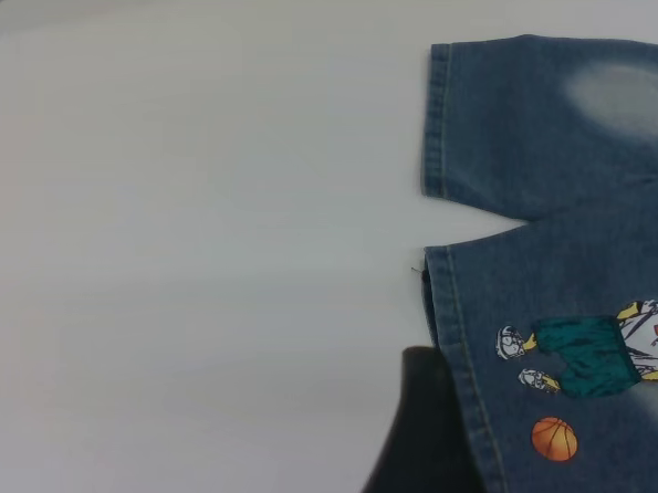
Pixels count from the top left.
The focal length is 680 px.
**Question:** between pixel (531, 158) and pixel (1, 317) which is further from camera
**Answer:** pixel (531, 158)

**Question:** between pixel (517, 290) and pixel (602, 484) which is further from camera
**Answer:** pixel (517, 290)

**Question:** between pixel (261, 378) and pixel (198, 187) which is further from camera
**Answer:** pixel (198, 187)

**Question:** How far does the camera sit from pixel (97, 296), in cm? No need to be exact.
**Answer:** 48

